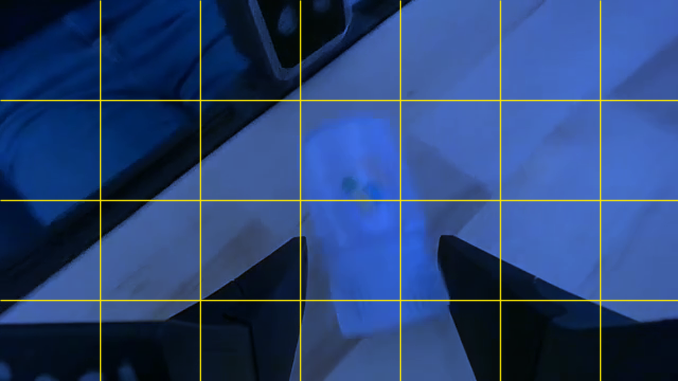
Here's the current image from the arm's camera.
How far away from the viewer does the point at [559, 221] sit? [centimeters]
12.1 cm
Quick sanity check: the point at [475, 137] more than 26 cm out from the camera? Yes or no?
no
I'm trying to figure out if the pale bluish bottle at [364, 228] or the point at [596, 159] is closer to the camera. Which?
the pale bluish bottle at [364, 228]
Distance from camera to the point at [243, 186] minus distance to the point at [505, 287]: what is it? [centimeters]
6.7 cm
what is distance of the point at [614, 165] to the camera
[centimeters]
12.9 cm
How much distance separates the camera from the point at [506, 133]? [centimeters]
13.9 cm
